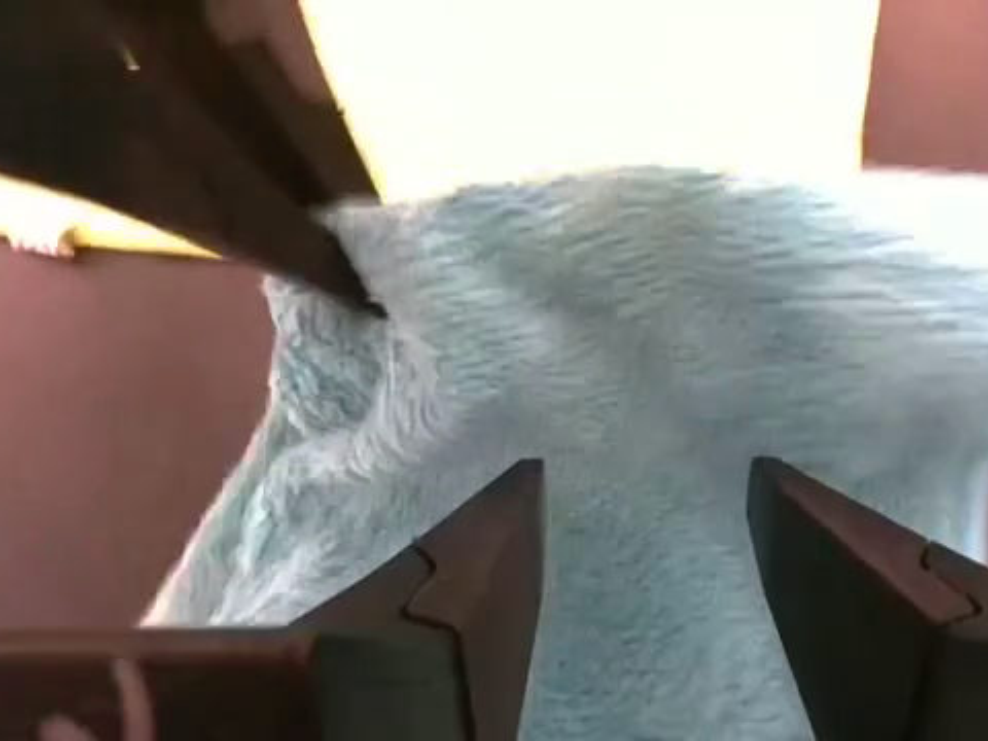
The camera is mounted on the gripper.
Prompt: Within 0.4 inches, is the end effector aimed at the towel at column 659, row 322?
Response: No.

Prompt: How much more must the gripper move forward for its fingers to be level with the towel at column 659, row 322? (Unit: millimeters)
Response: 26 millimeters.

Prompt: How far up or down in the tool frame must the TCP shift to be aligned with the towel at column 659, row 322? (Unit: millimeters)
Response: Up 22 millimeters.

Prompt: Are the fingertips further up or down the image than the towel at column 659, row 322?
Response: Down.

